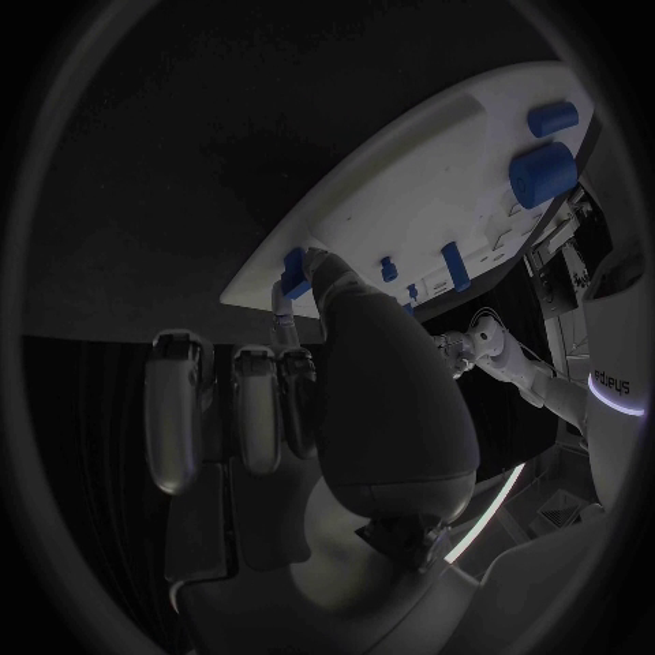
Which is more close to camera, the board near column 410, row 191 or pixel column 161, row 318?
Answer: The board near column 410, row 191.
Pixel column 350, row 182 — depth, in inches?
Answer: Approximately 3.4 in.
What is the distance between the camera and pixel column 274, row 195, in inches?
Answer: Approximately 3.9 in.
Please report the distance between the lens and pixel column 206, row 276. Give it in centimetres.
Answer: Approximately 13.8 cm.
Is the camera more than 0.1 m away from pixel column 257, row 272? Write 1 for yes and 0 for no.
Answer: 1
